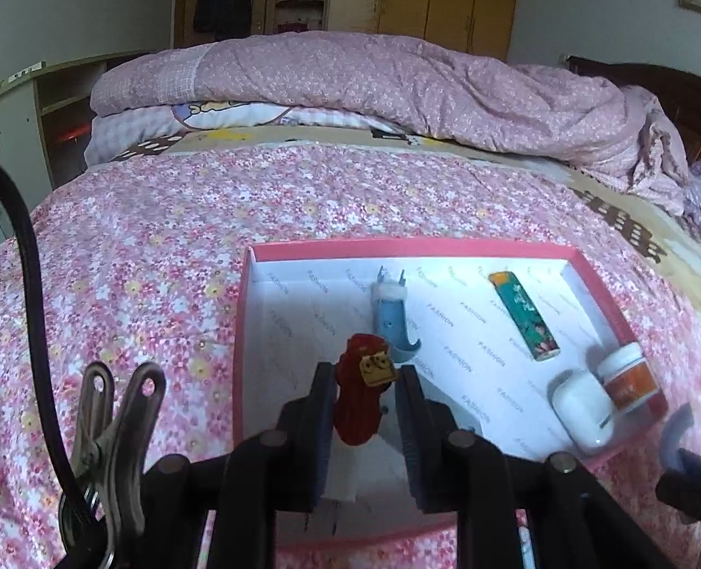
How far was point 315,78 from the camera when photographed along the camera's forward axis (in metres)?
0.60

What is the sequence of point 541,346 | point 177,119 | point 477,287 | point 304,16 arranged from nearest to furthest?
point 541,346 → point 477,287 → point 177,119 → point 304,16

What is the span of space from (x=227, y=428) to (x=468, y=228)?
290 mm

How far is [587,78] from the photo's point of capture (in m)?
0.54

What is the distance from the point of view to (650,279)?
30.4cm

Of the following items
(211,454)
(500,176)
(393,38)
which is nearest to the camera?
(211,454)

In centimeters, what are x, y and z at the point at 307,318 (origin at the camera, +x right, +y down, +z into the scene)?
(-2.7, 2.1, 21.2)

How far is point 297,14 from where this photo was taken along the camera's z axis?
7.402ft

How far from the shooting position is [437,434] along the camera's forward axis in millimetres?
82

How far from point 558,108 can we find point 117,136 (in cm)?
99.8

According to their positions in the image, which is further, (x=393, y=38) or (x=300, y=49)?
(x=393, y=38)

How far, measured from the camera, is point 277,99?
0.61 metres

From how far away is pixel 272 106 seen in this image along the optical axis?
0.62 meters

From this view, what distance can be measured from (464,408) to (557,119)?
0.69 metres

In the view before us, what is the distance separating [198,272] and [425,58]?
755 mm

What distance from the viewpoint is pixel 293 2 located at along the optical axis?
2195 millimetres

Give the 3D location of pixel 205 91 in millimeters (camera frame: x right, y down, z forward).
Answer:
(-303, -399, 570)

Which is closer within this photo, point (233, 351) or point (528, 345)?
point (233, 351)

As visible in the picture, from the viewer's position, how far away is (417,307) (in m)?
0.23

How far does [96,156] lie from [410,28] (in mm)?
2630

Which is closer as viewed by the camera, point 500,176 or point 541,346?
point 541,346

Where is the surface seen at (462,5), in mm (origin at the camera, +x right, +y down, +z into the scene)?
(928, -2379, 2015)

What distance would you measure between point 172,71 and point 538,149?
0.81 metres
